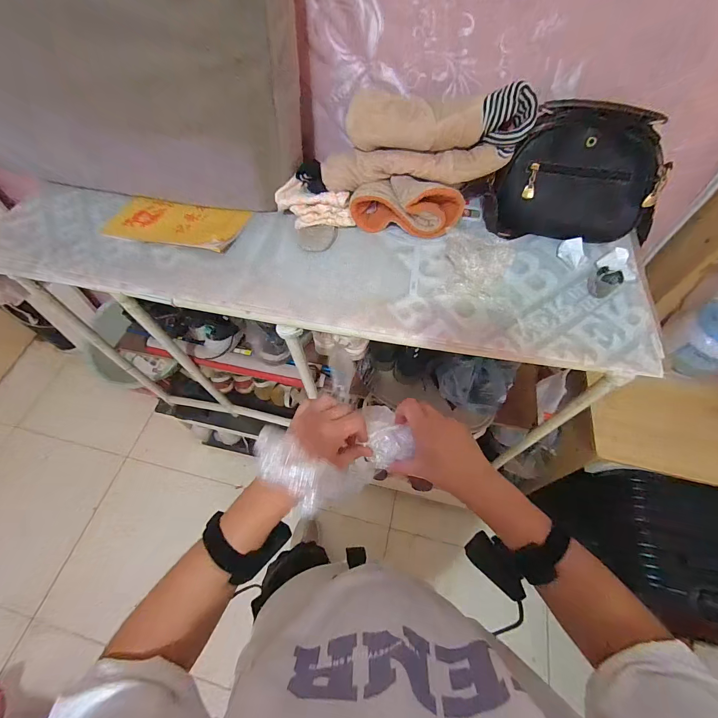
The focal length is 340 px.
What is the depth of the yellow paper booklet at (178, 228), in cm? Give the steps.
Edge pixels: (113, 216), (241, 233)
Physical size ≈ 24.2 cm
Apparent size = √((241 - 113)² + (233 - 216)²) = 129 px
Depth = focal length × physical size / apparent size = 340 × 24.2 / 129 = 63.8 cm
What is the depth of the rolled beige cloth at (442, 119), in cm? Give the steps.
Edge pixels: (345, 123), (537, 113)
Physical size ≈ 29.7 cm
Apparent size = √((537 - 345)² + (123 - 113)²) = 192 px
Depth = focal length × physical size / apparent size = 340 × 29.7 / 192 = 52.6 cm
